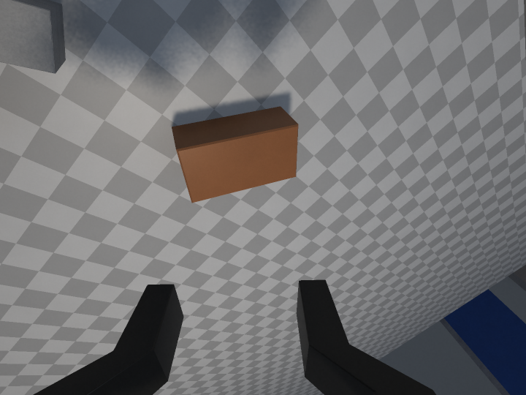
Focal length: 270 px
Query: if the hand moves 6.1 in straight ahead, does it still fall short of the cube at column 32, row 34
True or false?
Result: false
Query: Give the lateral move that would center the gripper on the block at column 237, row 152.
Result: left 0.3 in
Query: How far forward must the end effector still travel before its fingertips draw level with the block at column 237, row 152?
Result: 4.6 in
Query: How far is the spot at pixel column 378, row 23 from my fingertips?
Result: 8.8 in
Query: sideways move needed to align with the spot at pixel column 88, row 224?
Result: left 5.4 in
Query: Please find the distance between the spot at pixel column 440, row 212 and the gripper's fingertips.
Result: 17.1 in
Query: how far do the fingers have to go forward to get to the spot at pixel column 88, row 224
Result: 4.7 in
